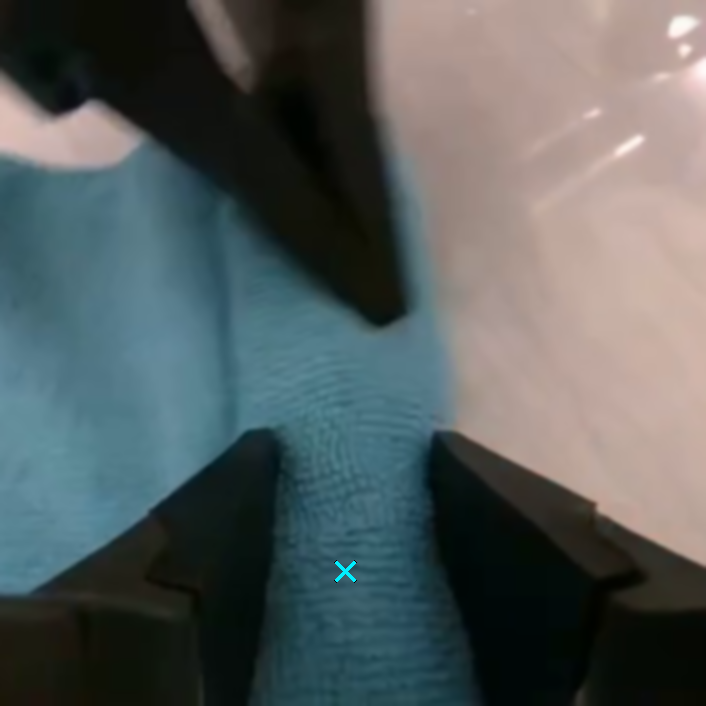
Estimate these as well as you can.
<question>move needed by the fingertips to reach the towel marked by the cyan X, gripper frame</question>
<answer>left 0.3 cm, then down 0.9 cm, then back 1.5 cm</answer>
